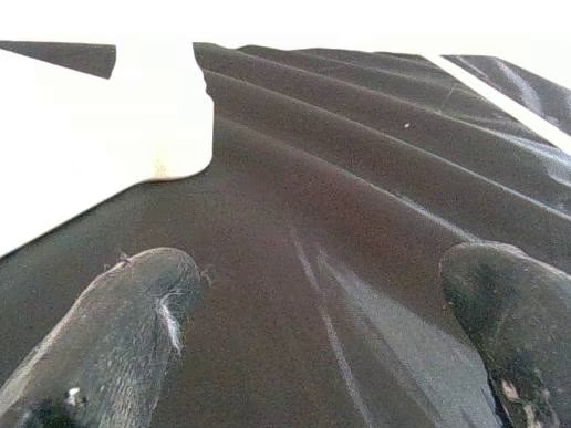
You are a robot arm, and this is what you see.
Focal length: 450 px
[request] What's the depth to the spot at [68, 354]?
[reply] Depth: 0.061 m.
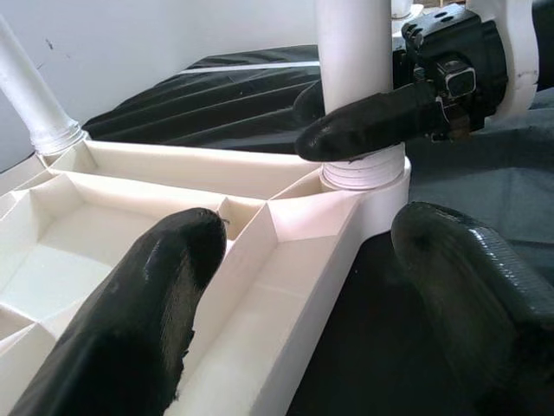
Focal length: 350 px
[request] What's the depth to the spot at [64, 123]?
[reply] Depth: 0.367 m.
